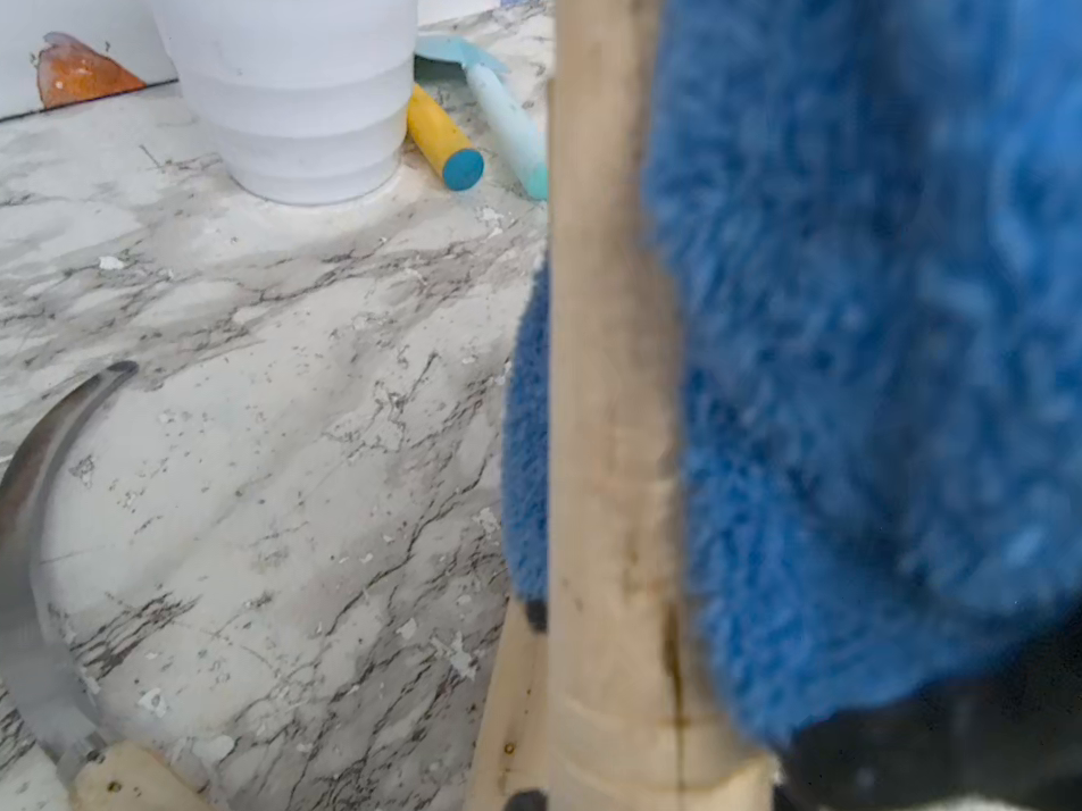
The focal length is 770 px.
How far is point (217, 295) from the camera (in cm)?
35.1
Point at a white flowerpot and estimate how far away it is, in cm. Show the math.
Pixel: (290, 48)
Edges: (179, 80), (412, 65)
Size in the image = √((412 − 179)² + (80 − 65)²) = 233 px
Physical size ≈ 10.4 cm
Depth = focal length × physical size / size in the image = 770 × 10.4 / 233 = 34.4 cm
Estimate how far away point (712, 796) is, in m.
0.06
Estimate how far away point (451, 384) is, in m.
0.33
